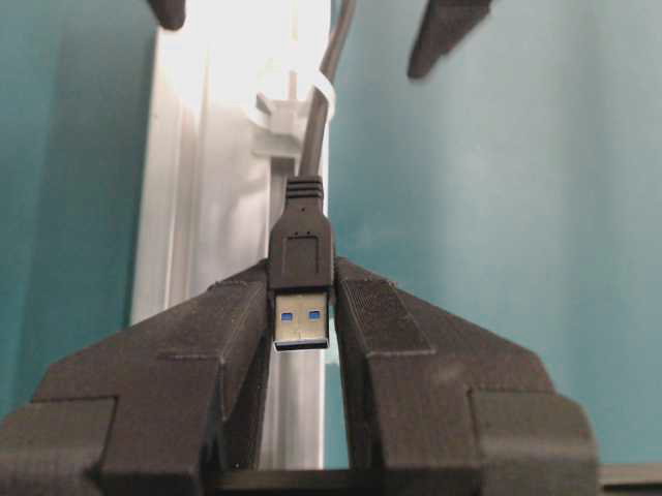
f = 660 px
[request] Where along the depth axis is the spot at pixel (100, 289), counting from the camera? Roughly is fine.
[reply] Approx. 23 cm
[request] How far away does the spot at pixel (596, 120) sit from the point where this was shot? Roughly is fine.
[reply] Approx. 26 cm
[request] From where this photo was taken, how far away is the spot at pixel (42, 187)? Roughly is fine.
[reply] Approx. 24 cm
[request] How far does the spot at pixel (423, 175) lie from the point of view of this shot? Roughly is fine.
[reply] Approx. 25 cm
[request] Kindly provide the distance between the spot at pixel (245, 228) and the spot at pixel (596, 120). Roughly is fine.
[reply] Approx. 14 cm
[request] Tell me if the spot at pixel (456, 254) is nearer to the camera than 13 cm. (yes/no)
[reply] No
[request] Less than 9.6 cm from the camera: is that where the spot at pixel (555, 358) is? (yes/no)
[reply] No
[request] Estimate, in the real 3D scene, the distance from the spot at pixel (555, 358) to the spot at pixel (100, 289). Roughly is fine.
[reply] Approx. 16 cm
